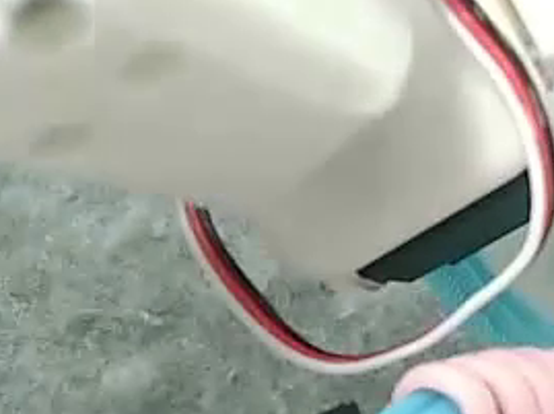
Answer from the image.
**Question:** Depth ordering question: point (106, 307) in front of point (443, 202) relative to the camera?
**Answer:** no

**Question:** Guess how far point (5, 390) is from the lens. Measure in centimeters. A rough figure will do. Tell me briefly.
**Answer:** I'd say 30 cm.

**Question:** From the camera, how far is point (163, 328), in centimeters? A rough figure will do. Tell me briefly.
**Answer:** Close to 31 cm.

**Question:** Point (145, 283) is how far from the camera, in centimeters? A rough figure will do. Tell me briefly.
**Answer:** Maybe 32 cm.

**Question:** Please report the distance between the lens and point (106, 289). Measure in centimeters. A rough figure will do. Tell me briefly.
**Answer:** I'd estimate 32 cm.

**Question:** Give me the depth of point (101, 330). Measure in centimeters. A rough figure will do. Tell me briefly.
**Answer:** Around 31 cm.

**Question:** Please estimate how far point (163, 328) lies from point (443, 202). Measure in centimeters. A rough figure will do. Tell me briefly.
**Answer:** Roughly 17 cm.

